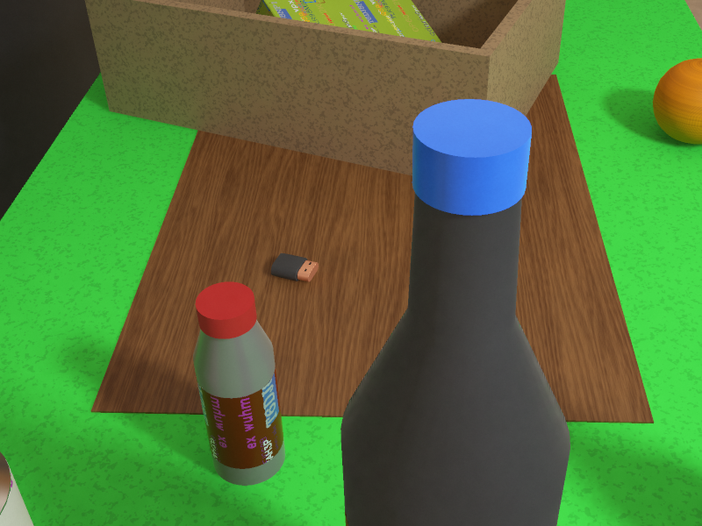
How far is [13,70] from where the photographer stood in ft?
3.876

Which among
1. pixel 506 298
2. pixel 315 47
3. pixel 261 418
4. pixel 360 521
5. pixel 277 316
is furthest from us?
pixel 315 47

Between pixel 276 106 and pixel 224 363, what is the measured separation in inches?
14.84

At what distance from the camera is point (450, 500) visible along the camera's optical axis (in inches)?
10.44

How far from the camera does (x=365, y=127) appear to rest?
0.755m

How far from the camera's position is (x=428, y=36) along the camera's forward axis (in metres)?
0.877

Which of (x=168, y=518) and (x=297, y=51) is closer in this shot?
(x=168, y=518)

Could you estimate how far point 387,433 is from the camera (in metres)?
0.270

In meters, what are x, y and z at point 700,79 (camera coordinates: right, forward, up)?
(0.294, 0.748, 0.155)

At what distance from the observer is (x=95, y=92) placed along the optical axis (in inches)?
35.83

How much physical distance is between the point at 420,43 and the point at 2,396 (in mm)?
398

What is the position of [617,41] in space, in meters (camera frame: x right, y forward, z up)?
(0.289, 0.966, 0.241)

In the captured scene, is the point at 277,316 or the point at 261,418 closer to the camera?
the point at 261,418

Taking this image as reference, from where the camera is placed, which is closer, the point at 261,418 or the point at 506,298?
the point at 506,298

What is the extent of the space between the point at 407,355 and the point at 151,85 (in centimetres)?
63.4

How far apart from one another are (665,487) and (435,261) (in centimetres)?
33.0

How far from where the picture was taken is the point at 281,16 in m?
0.805

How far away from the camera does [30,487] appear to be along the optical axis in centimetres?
51.5

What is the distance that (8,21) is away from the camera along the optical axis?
116.3 centimetres

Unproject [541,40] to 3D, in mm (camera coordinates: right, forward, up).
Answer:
(177, 827, 207)

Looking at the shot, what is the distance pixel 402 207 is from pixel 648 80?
33.5 centimetres

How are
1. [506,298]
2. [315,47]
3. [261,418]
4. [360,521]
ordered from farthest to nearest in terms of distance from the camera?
1. [315,47]
2. [261,418]
3. [360,521]
4. [506,298]

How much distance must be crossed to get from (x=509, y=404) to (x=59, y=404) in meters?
0.387
